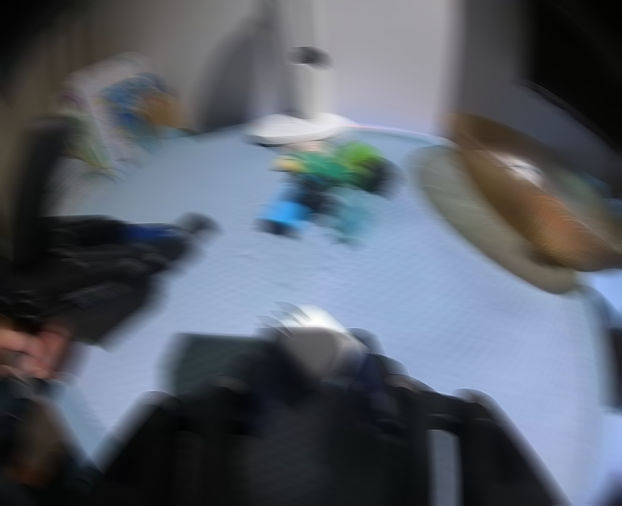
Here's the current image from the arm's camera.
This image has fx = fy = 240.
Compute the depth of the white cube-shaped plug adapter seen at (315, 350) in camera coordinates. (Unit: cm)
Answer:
9.9 centimeters
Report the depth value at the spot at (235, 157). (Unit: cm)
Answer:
29.8 centimeters
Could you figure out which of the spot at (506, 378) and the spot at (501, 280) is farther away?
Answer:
the spot at (501, 280)
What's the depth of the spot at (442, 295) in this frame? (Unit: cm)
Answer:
14.1 centimeters
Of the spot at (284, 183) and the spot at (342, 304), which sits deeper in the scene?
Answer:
the spot at (284, 183)
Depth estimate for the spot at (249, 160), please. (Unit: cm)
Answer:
28.7 centimeters
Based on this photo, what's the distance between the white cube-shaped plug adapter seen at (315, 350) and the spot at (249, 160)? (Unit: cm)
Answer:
27.7 centimeters
